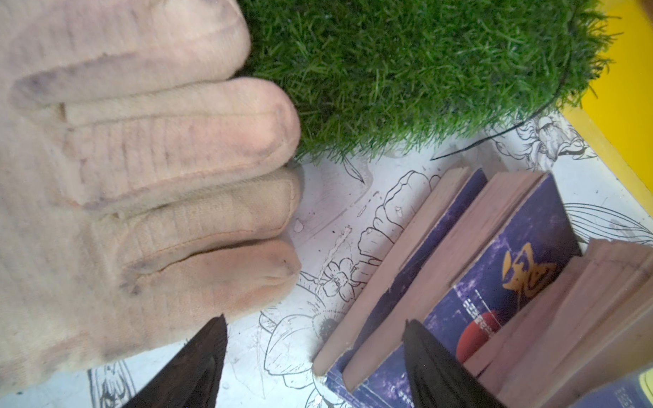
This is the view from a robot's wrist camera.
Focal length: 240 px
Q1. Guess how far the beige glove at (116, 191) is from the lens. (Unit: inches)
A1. approximately 3 in

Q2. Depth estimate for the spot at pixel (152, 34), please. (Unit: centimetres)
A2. approximately 7 cm

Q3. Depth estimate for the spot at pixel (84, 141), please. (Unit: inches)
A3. approximately 3 in

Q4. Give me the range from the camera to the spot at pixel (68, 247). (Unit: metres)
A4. approximately 0.08 m

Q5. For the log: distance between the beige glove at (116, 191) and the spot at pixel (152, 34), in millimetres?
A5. approximately 52 mm

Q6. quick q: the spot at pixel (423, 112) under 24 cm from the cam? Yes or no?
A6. yes

